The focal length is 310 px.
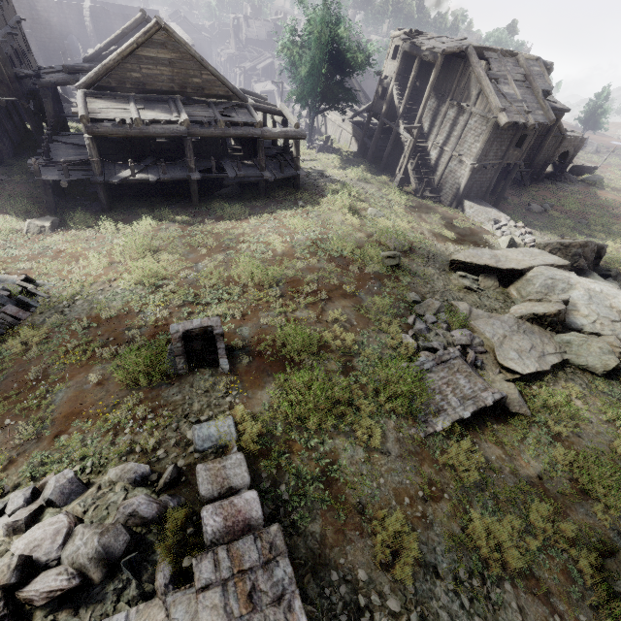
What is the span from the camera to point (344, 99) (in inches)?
1113

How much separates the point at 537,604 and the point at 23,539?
8.99 m

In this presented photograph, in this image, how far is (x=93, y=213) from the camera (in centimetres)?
1659

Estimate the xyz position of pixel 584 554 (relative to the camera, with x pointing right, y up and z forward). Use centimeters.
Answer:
(585, -520, 662)

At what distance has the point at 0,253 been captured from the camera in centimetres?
1276

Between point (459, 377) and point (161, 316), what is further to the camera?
point (161, 316)

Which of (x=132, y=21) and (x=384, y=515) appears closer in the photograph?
(x=384, y=515)

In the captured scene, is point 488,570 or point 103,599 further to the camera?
point 488,570

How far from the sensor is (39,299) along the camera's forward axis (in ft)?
36.2

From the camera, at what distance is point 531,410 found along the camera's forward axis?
968cm

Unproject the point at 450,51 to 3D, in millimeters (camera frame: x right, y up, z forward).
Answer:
(9694, 17879, 21469)

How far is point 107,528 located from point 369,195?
2132cm

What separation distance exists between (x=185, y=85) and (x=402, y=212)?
14813mm

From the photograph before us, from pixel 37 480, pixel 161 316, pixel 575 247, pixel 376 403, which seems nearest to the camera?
pixel 37 480

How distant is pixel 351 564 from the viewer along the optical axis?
18.1 feet

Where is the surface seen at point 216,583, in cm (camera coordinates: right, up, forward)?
(-129, -375, 427)

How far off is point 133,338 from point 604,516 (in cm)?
1332

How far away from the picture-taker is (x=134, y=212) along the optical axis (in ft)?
56.9

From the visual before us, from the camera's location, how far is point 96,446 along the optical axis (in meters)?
6.55

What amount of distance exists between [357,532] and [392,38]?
1320 inches

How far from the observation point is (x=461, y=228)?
21.8 m

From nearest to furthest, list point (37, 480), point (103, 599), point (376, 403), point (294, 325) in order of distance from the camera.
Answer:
1. point (103, 599)
2. point (37, 480)
3. point (376, 403)
4. point (294, 325)

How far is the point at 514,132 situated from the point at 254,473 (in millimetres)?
27380
